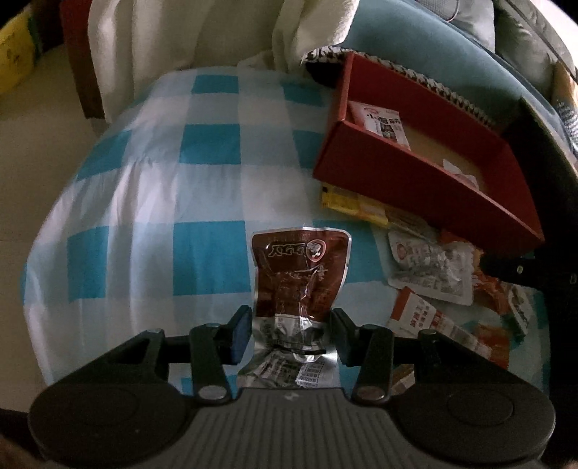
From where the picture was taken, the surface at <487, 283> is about 23 cm away.
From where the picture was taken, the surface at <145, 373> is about 6 cm away.
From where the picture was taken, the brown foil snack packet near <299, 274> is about 14 cm away.
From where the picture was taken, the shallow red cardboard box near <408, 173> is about 20 cm away.
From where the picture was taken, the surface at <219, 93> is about 26 cm away.
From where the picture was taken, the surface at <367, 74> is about 29 cm away.
